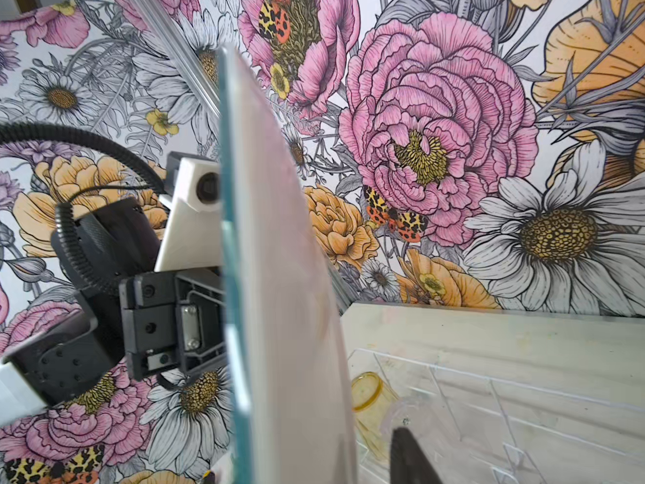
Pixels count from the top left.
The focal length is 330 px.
Prompt: Camera distance of the spot at pixel (433, 476)?
Response: 69 millimeters

Prompt: What's the distance to the spot at pixel (364, 183) from the camera position?
Response: 683 millimeters

Prompt: does the spot at pixel (136, 102) exceed 400 millimeters in distance from the camera
(Y/N)
Response: Y

Prompt: At what distance from the camera does the spot at pixel (289, 27) appear?
Response: 598 millimeters

Prompt: Camera-wise, the spot at pixel (224, 435) or the spot at pixel (463, 273), which is closer?
Response: the spot at pixel (463, 273)

Prompt: how far away is the spot at pixel (106, 209) from the camera in this shot
Response: 272 millimeters

